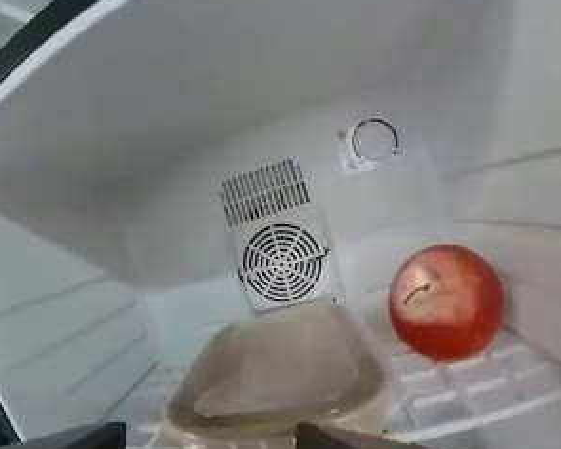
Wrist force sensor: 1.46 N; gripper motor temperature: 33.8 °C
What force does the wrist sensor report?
1.46 N
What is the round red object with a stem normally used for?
Eating
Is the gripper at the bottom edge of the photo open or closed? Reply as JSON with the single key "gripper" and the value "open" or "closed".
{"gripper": "open"}
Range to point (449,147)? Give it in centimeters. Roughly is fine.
25 cm
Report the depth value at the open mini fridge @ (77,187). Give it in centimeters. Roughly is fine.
24 cm
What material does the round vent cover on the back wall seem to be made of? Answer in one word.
Plastic
